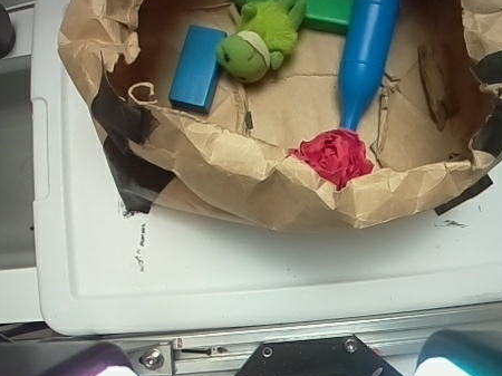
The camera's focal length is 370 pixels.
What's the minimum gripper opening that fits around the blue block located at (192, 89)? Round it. 3 cm
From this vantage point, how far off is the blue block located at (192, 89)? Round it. 27 cm
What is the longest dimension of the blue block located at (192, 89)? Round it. 7 cm
